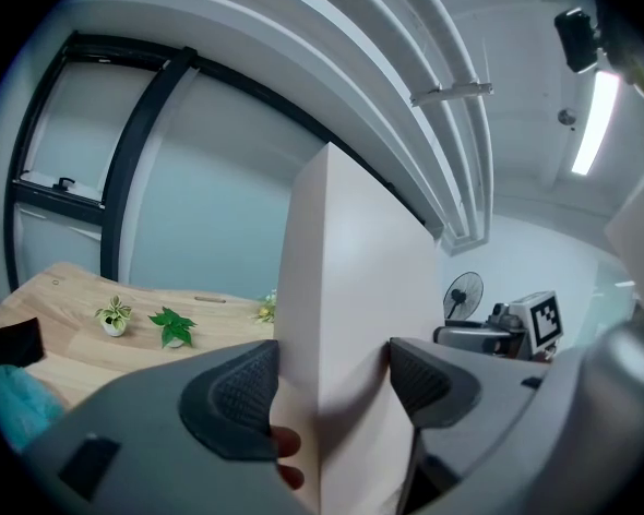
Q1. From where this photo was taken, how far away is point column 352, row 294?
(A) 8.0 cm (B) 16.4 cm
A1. A

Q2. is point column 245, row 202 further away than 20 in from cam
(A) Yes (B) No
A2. A

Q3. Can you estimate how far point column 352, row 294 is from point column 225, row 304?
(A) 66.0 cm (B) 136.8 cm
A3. A

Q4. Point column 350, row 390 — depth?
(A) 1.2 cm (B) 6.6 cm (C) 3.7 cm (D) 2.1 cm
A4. B

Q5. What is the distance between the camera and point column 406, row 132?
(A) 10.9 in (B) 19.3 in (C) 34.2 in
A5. C

